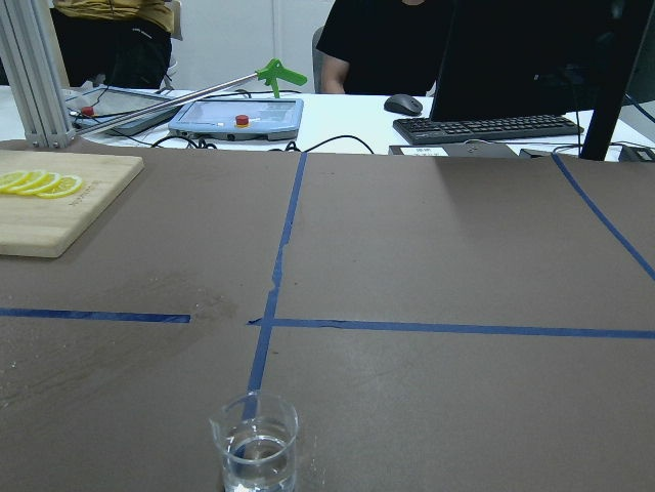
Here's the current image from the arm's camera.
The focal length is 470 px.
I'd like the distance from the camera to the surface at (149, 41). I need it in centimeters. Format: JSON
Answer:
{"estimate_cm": 160.4}
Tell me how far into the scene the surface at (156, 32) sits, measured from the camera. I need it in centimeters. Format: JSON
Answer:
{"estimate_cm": 166.5}
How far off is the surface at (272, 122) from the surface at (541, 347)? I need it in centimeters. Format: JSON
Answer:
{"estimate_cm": 83.5}
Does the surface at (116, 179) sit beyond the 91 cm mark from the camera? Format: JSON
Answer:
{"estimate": false}
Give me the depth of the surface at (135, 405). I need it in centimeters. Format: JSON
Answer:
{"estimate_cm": 35.3}
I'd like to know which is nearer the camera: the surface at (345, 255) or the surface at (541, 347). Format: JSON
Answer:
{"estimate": "surface at (541, 347)"}
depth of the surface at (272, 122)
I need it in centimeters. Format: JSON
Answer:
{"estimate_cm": 109.1}
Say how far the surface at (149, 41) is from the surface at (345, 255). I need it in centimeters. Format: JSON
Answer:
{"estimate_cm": 143.1}
